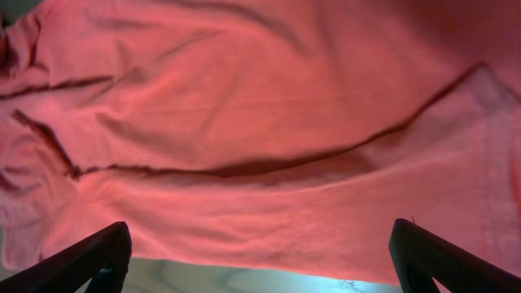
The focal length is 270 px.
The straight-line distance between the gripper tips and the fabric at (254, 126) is 154 millimetres.
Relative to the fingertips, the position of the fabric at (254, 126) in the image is higher.
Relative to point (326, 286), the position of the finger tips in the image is higher.
